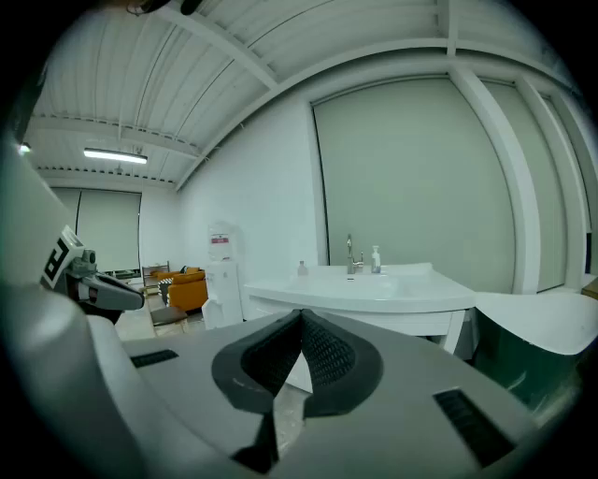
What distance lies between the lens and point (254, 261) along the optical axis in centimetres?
143.7

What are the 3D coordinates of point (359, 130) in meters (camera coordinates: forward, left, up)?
(1.043, -0.529, 0.979)

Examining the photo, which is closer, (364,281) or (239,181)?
(364,281)

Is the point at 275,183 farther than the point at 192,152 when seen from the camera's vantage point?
No

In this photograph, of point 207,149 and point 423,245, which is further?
point 207,149

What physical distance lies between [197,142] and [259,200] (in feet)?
6.63

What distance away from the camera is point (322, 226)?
3.885ft

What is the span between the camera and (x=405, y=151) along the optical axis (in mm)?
862

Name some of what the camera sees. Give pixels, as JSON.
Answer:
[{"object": "long ceiling strip lamp", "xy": [114, 156]}]

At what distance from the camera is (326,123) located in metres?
1.21

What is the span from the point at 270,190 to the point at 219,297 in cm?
128.4

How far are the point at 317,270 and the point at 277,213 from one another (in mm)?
622

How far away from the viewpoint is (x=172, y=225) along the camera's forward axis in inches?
120.40

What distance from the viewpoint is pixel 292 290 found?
0.66 meters

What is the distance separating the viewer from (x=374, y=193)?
3.295 ft

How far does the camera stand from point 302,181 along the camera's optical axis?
114.2cm

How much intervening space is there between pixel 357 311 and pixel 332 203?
92.2 cm

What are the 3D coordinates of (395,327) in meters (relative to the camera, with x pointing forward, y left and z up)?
(0.394, -0.335, -0.315)
